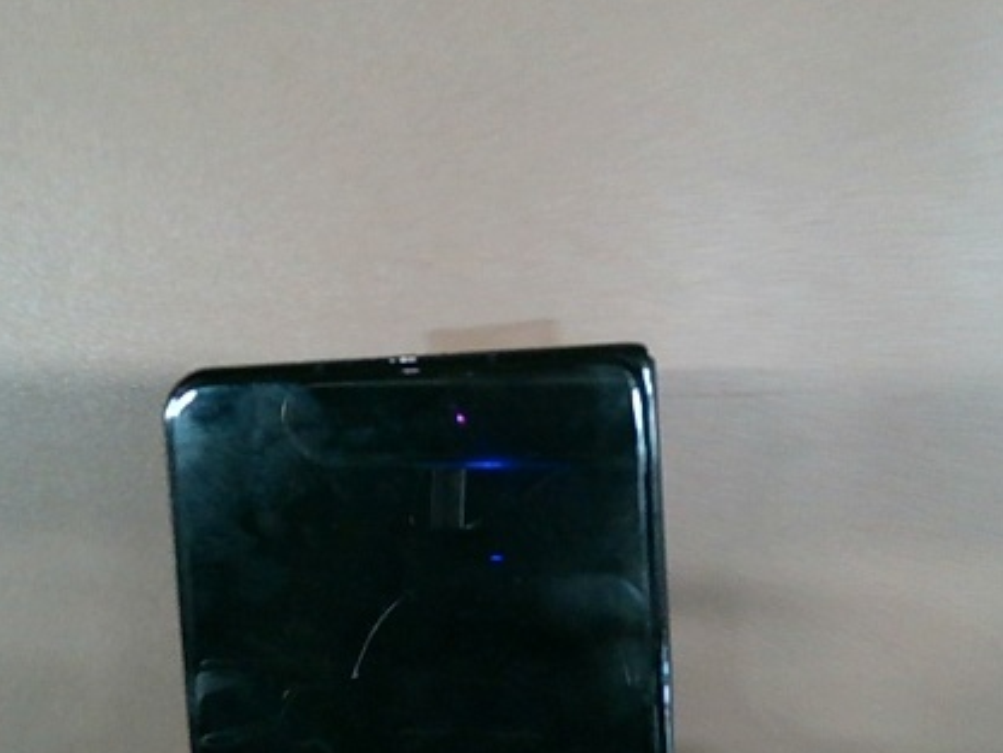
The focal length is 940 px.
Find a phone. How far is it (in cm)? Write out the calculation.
Pixel: (422, 537)
Edge pixels: (188, 701), (669, 675)
Apparent size = √((669 − 188)² + (701 − 675)²) = 482 px
Actual size ≈ 6.9 cm
Depth = focal length × actual size / apparent size = 940 × 6.9 / 482 = 13.5 cm
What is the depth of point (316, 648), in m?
0.132
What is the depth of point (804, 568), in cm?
16.9
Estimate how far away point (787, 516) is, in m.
0.168
